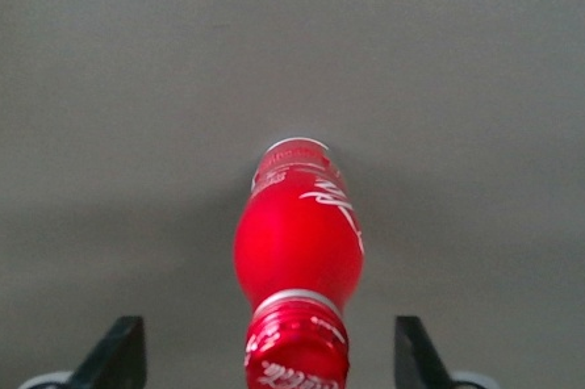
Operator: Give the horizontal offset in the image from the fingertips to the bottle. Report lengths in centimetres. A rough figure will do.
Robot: right by 1
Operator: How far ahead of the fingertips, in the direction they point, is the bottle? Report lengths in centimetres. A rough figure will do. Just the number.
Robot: 1
